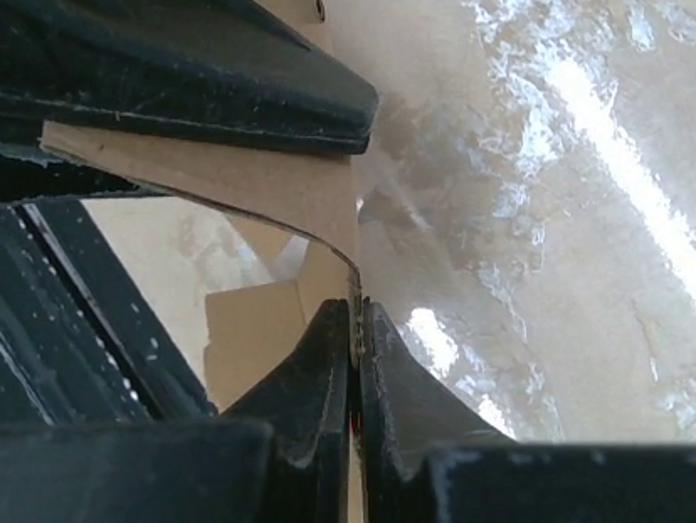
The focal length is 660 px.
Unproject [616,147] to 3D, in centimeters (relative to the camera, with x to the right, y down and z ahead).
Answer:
(13.3, -5.7, 32.3)

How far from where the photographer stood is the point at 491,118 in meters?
0.335

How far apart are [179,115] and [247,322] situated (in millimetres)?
314

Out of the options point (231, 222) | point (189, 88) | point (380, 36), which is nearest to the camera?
point (189, 88)

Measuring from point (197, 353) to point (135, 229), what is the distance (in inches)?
3.29

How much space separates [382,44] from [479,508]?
0.334 metres

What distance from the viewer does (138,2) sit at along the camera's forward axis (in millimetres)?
78

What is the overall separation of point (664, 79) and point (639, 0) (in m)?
0.040

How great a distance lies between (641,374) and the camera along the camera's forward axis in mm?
342

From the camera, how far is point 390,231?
0.359m

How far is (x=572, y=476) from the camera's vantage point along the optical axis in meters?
0.032

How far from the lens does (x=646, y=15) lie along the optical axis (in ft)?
1.009

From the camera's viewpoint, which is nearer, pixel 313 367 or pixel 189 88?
pixel 189 88

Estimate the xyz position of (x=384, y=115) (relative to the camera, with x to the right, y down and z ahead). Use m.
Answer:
(0.019, -0.077, 0.347)

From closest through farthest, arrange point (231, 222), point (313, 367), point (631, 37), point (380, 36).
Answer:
point (313, 367)
point (631, 37)
point (380, 36)
point (231, 222)

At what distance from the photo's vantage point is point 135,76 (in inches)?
2.82

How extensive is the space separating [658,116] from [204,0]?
0.284m

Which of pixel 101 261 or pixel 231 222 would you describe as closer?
pixel 231 222

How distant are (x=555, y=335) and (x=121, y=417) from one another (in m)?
0.267

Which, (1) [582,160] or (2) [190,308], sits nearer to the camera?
(1) [582,160]

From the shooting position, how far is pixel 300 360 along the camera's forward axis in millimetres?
103

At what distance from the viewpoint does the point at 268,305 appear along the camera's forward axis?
0.382 meters

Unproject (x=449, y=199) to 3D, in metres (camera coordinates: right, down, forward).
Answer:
(0.054, -0.033, 0.348)
